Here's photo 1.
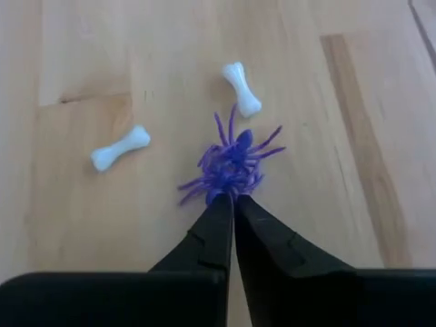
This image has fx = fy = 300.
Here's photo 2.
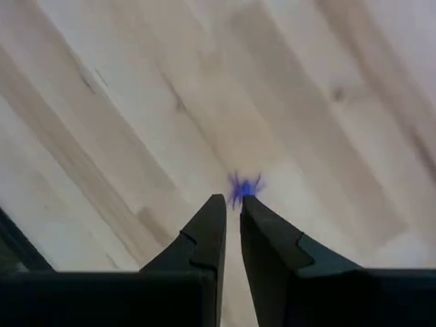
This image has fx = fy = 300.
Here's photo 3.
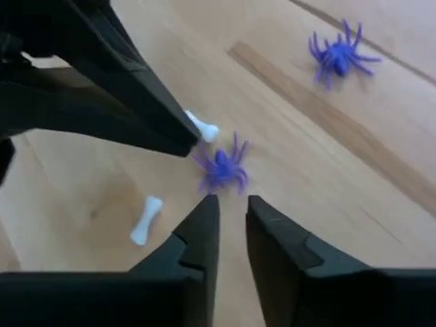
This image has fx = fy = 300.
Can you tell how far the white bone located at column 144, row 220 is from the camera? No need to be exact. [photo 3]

15 cm

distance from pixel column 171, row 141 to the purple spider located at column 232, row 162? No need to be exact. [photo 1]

3 cm

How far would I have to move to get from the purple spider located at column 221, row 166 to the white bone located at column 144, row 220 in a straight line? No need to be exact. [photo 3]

5 cm

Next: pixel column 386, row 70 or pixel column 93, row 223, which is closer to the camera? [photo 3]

pixel column 386, row 70

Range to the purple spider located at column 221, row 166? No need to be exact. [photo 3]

15 cm

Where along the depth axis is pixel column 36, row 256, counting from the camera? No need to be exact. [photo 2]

26 cm

